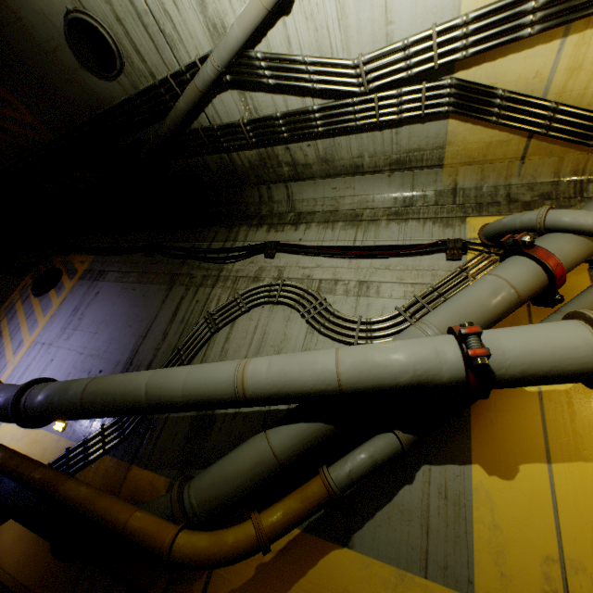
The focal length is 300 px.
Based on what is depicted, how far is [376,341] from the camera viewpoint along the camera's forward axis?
3918mm

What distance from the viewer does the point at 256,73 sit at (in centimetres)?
414

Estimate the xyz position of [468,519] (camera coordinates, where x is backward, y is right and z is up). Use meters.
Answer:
(-2.81, 1.63, -2.11)

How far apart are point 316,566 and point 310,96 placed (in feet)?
19.0

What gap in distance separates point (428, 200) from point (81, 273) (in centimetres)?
773

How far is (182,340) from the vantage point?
504 centimetres

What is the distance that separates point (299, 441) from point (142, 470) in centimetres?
255

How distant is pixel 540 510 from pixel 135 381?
420 centimetres

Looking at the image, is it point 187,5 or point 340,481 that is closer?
point 340,481

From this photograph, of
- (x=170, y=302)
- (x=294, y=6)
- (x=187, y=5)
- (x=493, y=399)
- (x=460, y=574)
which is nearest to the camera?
(x=460, y=574)

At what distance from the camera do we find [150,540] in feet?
8.31

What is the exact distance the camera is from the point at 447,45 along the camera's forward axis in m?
3.39

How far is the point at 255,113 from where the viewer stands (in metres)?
4.79

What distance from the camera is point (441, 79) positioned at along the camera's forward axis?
373 cm

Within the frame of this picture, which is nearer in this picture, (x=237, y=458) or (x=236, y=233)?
(x=237, y=458)

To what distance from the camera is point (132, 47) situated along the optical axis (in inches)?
173

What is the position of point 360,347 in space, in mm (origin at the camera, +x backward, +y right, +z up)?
(-2801, 608, -486)

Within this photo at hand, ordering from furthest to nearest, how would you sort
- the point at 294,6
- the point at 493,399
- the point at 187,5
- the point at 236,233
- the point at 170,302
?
the point at 236,233 → the point at 170,302 → the point at 187,5 → the point at 294,6 → the point at 493,399

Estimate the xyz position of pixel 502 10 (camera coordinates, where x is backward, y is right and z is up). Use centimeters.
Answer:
(-314, 218, 303)

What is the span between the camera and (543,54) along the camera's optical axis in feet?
11.0

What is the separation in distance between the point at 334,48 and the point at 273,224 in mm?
2906

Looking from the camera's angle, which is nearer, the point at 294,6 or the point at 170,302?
the point at 294,6

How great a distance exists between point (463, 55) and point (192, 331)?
205 inches
